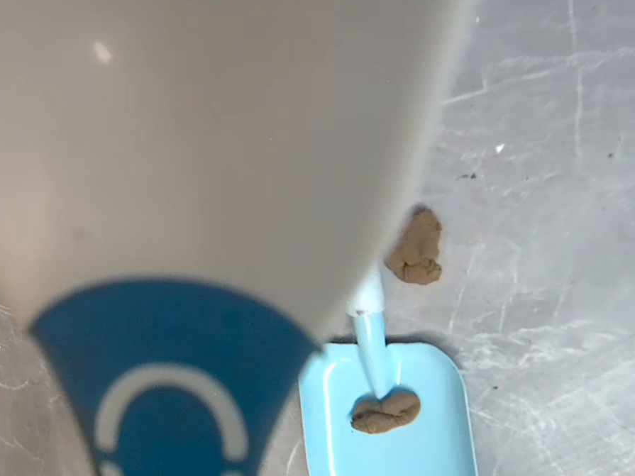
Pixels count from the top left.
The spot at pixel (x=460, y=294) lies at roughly 0.223 m from the camera.
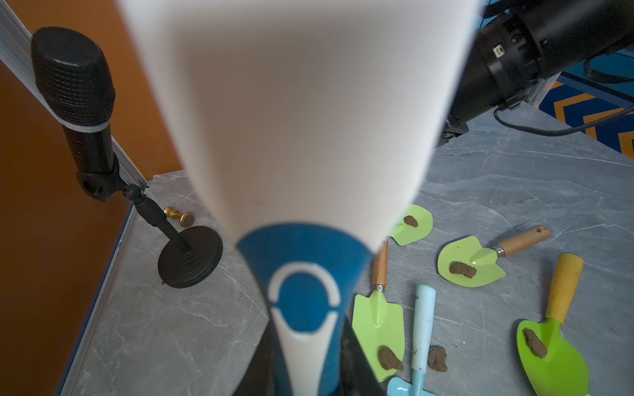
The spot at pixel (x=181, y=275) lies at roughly 0.386 m from the camera.
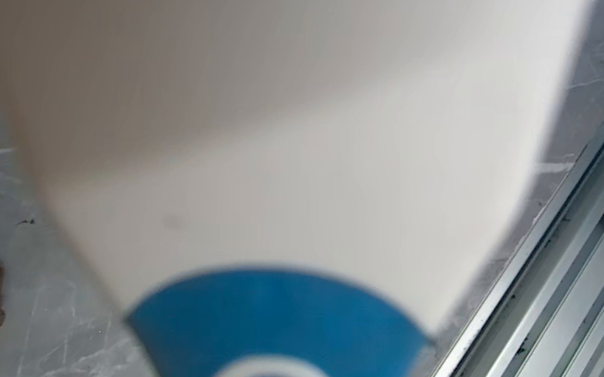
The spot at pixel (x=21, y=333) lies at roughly 0.203 m from the camera.
